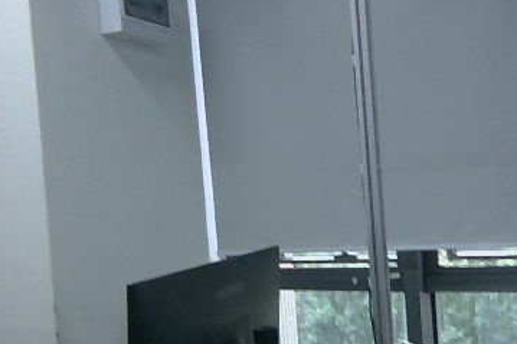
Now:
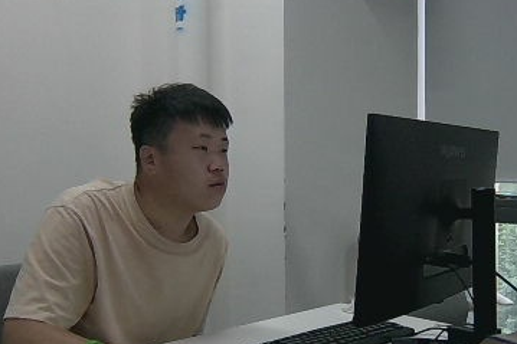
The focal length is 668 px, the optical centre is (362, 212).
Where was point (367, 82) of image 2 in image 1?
[143, 161]
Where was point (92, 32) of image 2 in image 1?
out of view
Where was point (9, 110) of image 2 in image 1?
out of view
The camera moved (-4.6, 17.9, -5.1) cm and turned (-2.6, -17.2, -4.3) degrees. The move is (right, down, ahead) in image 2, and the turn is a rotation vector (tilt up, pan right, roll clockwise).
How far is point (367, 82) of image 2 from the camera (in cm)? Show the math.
Match in image 1: (143, 161)
Lens distortion: small
With the camera's turn undone = (143, 161) rotated by (2.6, 17.2, 4.3) degrees = (356, 125)
Parallax in y = 125 − 82 = 43 px
Pixels from centre = 125 − 212 = -87 px
Depth = (focal length × move down − pixels from centre × move ahead) ÷ parallax = (668 × 17.9 − (-87) × (-5.1)) ÷ 43 = (11957.2 − 443.7) ÷ 43 = 11513.5 ÷ 43 = 267.8 cm
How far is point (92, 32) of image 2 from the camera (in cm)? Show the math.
Match in image 1: out of view, so can't triangulate
Depth ≈ 246.3 cm
